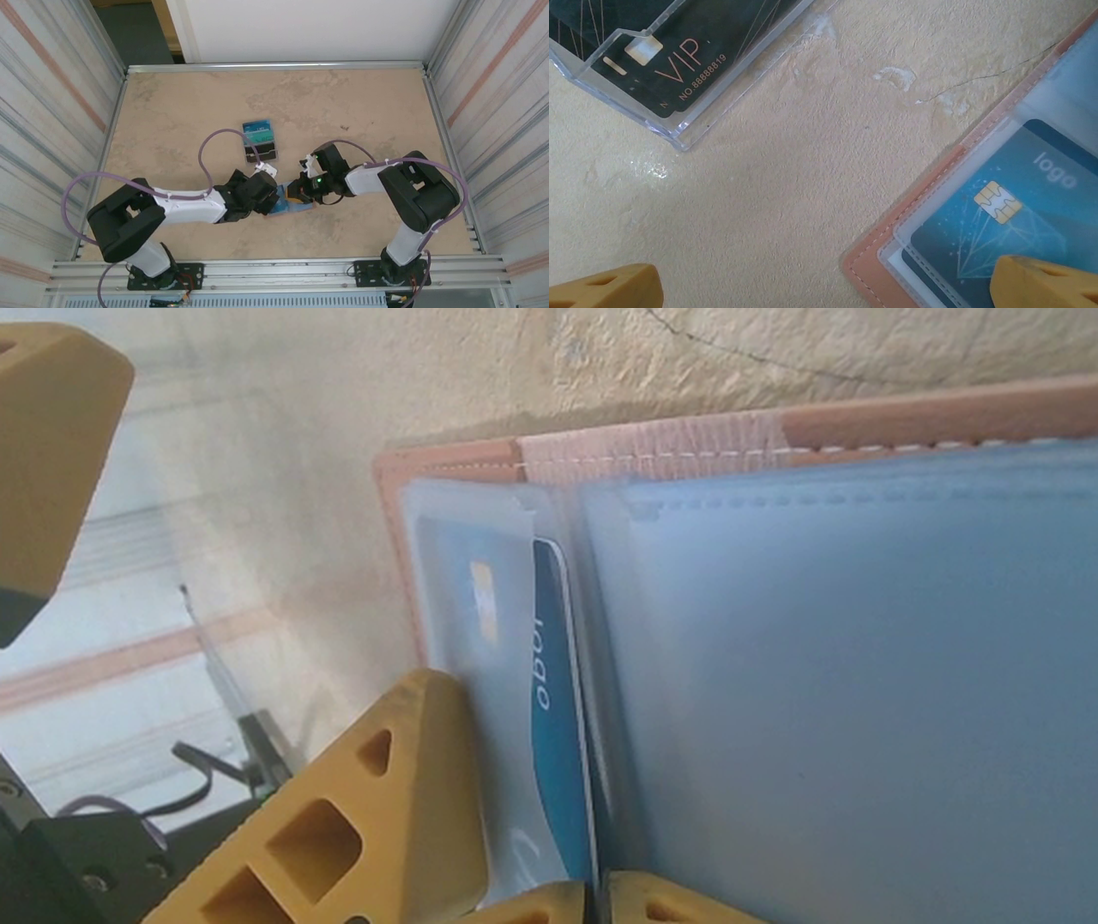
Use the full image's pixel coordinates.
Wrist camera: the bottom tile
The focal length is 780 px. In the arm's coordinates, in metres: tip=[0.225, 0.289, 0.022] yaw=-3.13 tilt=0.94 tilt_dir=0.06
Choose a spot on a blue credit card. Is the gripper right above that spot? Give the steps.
Blue credit card: at (555, 705)
Spot straight below the gripper: (660, 877)
Error right in the image ~ -0.017 m
Error up in the image ~ 0.019 m
Image right, in the arm's axes = (cos(yaw), sin(yaw)) = (cos(-3.13), sin(-3.13)) = (-1.000, -0.012)
Image up, in the arm's axes = (-sin(yaw), cos(yaw)) = (0.012, -1.000)
Move = error right * image right + error up * image up = -0.017 * (-1.000, -0.012) + 0.019 * (0.012, -1.000) = (0.017, -0.019) m
Target = tip + move = (0.225, 0.289) + (0.017, -0.019) = (0.242, 0.270) m
Length of the move = sqrt(0.017**2 + (-0.019)**2) = 0.025 m
Lined up (within 0.02 m)? 0.025 >= 0.02, so no
